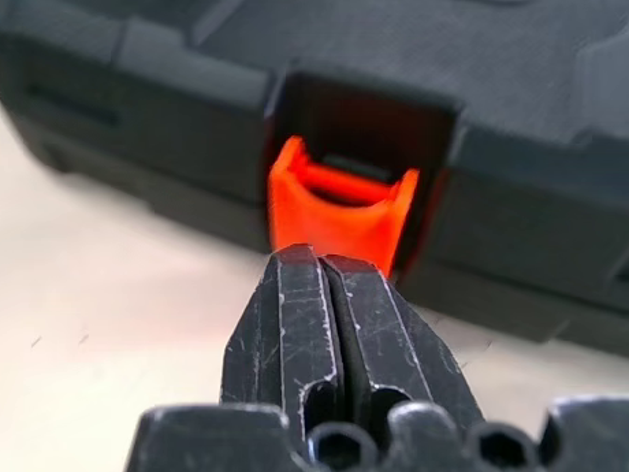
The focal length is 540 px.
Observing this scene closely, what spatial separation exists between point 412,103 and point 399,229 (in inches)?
1.03

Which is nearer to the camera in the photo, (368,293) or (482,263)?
(368,293)

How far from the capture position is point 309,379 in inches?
2.45

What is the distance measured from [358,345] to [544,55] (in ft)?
0.29

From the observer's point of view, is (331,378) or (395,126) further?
(395,126)

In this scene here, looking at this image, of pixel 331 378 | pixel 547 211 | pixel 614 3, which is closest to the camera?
pixel 331 378

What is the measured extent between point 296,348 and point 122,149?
0.329ft

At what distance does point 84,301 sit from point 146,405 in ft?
0.12

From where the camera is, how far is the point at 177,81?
0.395ft

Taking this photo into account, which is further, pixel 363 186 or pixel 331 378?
pixel 363 186

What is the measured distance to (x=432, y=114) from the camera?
0.365 ft

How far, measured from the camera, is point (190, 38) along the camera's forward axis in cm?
12.1

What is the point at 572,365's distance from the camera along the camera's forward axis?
0.15 metres

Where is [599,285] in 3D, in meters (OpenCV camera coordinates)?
(0.060, 0.010, 0.118)

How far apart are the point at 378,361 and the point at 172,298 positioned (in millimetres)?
97

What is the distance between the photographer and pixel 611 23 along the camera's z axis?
131mm

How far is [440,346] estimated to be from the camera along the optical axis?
71mm

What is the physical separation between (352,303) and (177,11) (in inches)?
3.52

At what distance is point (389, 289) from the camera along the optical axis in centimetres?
8.2

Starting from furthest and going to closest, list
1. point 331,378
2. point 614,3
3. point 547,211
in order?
point 614,3, point 547,211, point 331,378

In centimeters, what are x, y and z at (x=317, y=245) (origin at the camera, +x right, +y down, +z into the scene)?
(0.1, 0.2, 11.9)

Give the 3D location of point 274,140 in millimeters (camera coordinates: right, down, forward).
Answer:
(-9, -21, 122)

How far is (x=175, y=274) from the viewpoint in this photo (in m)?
0.15
